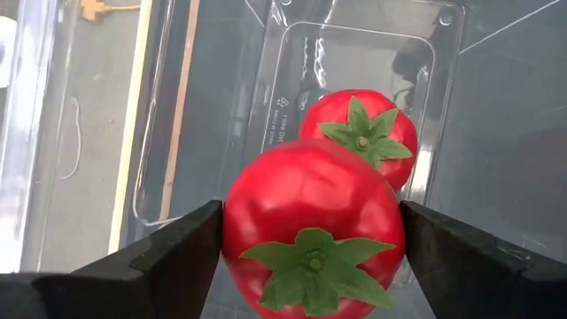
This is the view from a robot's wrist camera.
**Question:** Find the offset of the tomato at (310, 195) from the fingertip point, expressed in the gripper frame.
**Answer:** 0.003 m left, 0.016 m up and 0.019 m back.

